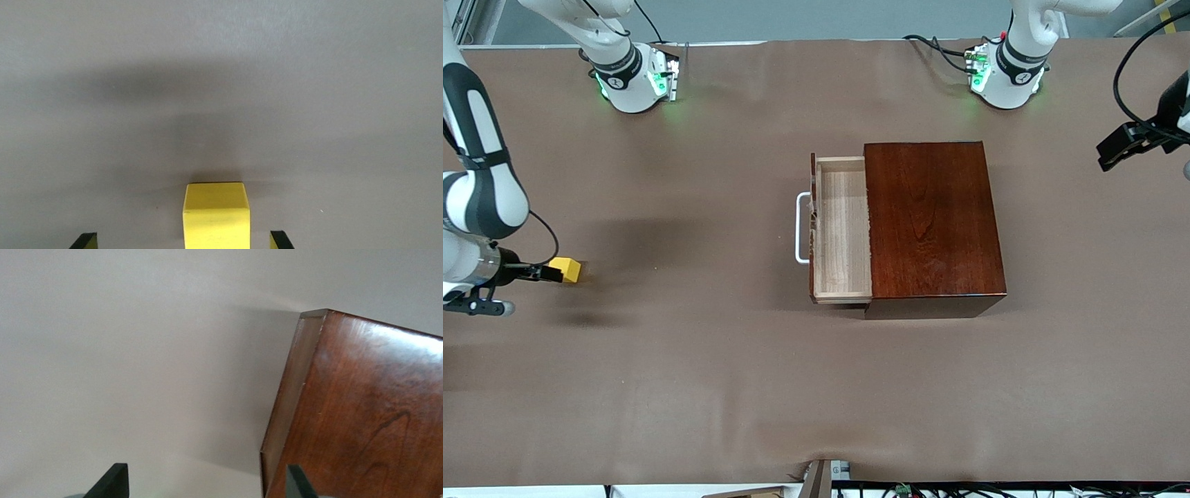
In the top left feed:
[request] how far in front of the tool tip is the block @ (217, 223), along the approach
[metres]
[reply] 0.052 metres
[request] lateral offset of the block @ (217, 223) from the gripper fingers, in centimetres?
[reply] right 2.2 centimetres
